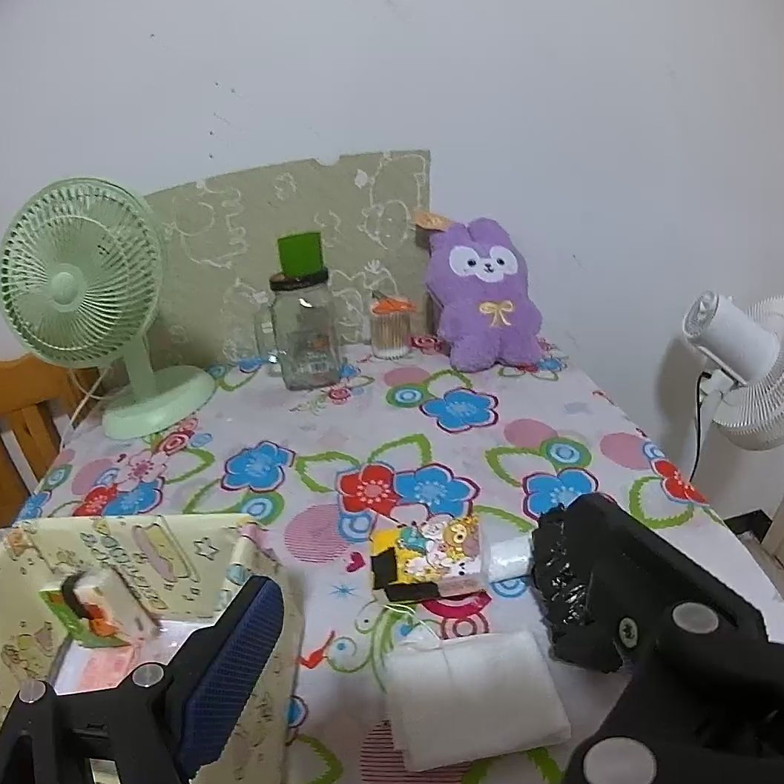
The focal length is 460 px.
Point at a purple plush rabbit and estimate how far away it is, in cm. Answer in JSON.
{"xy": [488, 296], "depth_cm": 53.6}
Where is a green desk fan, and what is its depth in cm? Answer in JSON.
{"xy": [84, 288], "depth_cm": 32.2}
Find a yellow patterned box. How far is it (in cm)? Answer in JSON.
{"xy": [128, 555], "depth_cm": 21.7}
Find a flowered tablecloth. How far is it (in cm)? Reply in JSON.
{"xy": [366, 414], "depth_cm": 48.2}
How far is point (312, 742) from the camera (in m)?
0.205
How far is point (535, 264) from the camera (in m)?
0.647
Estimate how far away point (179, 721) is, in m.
0.061
